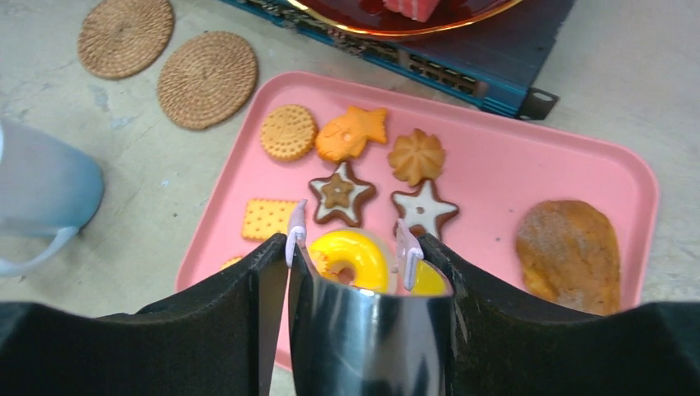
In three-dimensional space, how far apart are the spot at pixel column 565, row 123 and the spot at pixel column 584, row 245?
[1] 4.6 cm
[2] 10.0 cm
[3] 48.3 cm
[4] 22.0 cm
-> [2]
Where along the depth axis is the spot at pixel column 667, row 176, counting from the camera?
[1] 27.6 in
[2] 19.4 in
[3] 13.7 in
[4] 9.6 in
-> [4]
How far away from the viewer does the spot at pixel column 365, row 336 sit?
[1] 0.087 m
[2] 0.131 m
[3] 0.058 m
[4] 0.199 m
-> [1]
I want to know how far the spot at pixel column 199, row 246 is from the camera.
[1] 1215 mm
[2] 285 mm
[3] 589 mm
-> [2]
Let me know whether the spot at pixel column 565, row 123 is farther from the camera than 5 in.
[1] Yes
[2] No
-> [1]
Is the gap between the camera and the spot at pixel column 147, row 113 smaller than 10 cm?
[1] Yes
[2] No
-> [2]
